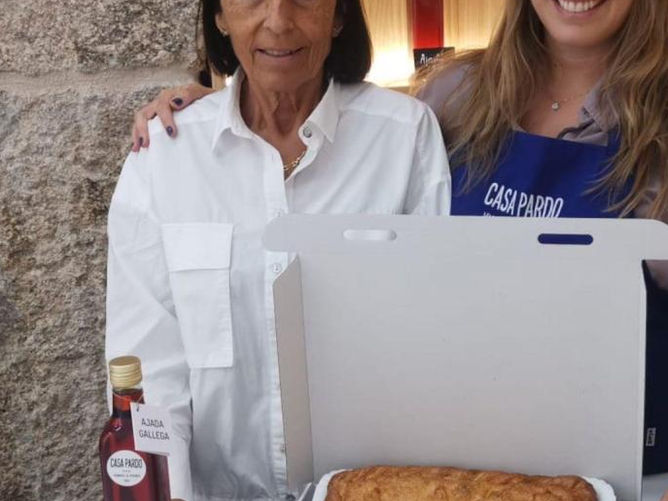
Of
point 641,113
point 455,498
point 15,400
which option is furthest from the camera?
point 15,400

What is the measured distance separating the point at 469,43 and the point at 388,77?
0.63ft

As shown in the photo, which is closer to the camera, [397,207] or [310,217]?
[310,217]

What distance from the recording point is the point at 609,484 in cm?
113

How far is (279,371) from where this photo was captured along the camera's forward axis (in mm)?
1144

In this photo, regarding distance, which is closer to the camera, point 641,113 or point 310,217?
point 310,217

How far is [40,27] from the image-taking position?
206cm

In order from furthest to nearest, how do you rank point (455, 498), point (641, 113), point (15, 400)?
point (15, 400)
point (641, 113)
point (455, 498)

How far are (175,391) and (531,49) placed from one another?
2.18ft

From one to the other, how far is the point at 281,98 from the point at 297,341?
0.50 meters

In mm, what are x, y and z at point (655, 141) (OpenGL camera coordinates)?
(397, 135, -1423)

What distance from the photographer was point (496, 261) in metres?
1.12

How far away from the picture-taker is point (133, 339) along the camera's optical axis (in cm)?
149

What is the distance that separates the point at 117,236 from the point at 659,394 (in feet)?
2.40

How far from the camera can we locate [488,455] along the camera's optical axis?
1183 mm

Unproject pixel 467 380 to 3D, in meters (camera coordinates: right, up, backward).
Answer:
(0.13, -0.13, -1.16)

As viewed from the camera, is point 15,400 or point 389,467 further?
point 15,400

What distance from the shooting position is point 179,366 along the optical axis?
4.96ft

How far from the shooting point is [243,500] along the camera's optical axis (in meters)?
1.63

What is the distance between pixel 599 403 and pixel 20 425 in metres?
1.33

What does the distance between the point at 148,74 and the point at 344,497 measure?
1166mm

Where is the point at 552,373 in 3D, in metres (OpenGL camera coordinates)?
(0.21, -0.12, -1.13)

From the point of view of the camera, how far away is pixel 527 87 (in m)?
1.59
